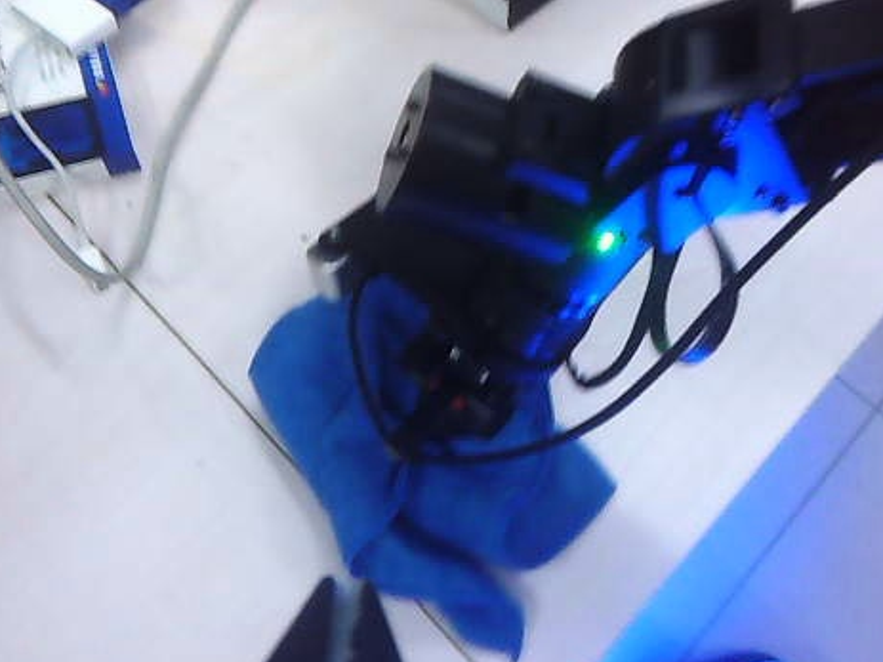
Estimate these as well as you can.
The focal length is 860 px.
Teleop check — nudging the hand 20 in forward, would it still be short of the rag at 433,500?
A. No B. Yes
A.
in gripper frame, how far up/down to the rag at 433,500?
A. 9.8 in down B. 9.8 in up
A.
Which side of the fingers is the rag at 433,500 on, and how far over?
0.3 in to the right
